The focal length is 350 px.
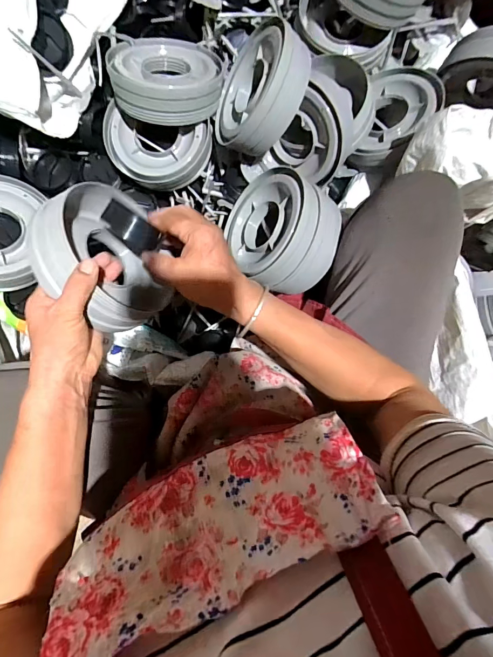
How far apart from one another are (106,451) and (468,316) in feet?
1.65

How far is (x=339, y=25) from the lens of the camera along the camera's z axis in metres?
0.63

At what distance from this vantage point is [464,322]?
0.50m

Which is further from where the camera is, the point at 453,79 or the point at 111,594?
the point at 453,79

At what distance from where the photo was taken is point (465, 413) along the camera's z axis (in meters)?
0.53

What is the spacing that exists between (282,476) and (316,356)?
0.13 meters

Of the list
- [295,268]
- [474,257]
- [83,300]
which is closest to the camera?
[83,300]

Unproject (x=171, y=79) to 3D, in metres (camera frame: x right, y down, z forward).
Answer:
(-0.108, -0.358, 0.510)

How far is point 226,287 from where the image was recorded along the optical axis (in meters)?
0.35

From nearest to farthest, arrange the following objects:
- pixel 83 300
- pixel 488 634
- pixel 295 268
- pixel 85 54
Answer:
pixel 488 634
pixel 83 300
pixel 295 268
pixel 85 54

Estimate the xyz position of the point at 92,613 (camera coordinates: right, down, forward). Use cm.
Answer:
(-9.5, 17.5, 21.8)

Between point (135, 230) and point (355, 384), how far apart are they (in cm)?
27.3

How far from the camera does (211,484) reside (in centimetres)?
27.4

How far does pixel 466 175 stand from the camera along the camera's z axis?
49.8 centimetres

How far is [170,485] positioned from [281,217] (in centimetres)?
35.1

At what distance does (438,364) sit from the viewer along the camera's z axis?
1.794 ft

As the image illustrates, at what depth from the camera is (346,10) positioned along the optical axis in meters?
0.59

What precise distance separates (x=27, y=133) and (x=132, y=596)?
0.65 m

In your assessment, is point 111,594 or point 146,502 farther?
point 146,502

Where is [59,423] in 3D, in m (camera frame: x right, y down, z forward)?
(-0.169, 0.086, 0.320)

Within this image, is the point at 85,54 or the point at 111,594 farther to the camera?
the point at 85,54

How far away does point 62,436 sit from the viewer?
322mm

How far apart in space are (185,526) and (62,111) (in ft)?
1.94
